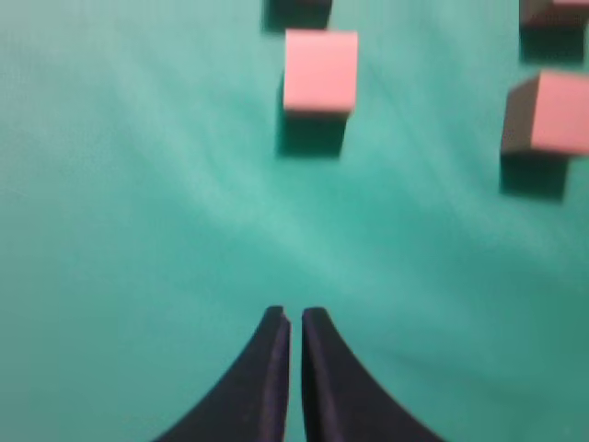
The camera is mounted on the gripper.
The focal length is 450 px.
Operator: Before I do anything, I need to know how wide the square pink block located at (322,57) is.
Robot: Roughly 3.0 cm.
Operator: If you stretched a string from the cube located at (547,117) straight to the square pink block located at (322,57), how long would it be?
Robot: About 9.8 cm apart.
